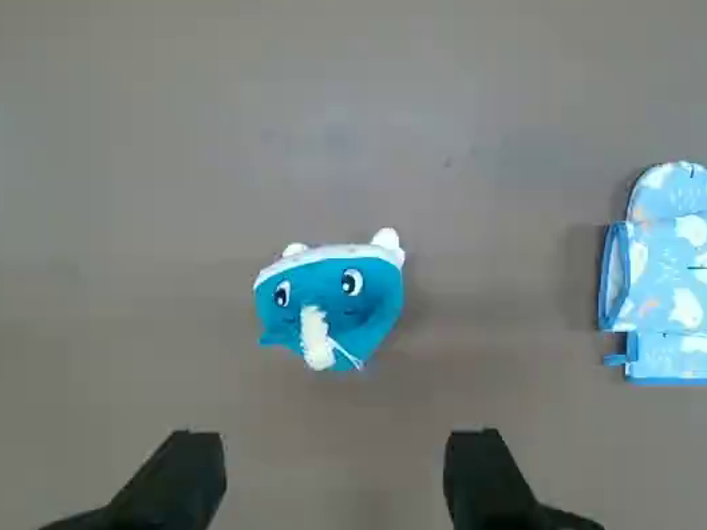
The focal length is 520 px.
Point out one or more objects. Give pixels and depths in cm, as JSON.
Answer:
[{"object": "small blue doll", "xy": [330, 304], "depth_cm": 43.1}, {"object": "oven mitt", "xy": [696, 275], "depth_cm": 56.9}]

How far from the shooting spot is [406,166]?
598mm

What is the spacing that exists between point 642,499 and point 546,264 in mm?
334

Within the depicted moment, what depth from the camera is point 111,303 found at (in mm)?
630

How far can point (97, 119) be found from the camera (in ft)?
1.98

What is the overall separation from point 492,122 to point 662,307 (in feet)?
0.94

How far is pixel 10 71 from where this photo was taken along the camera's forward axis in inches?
23.61

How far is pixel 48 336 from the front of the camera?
2.090ft

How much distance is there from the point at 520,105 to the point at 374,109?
0.17 meters

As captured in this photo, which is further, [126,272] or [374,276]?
[126,272]

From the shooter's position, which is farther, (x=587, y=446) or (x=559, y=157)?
(x=587, y=446)

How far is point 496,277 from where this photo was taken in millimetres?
610

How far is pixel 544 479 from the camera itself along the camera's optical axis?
63.8cm

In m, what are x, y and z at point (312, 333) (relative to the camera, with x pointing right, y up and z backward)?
(-0.033, -0.057, -0.425)

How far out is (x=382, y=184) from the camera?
0.60 metres

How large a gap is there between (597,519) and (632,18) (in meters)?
0.61

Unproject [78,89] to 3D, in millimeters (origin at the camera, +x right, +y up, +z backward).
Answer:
(-311, 199, -600)

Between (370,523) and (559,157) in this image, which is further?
(370,523)
